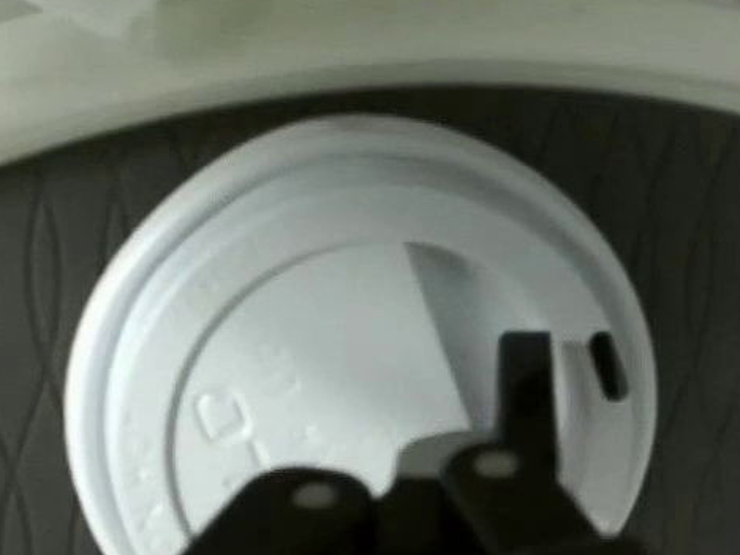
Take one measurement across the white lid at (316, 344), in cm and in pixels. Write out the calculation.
Actual size ~ 8.4 cm
Edges: (67, 379), (637, 301)
Size in pixels = sqrt((637 - 67)**2 + (379 - 301)**2) = 575 px
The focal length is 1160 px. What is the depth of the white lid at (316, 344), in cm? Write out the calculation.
Distance = focal length * actual size / size in pixels = 1160 * 8.4 / 575 = 16.9 cm
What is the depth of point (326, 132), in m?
0.170
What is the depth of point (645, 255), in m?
0.190
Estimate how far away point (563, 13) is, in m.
0.176
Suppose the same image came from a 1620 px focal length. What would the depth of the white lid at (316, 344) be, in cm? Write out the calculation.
Distance = focal length * actual size / size in pixels = 1620 * 8.4 / 575 = 23.7 cm
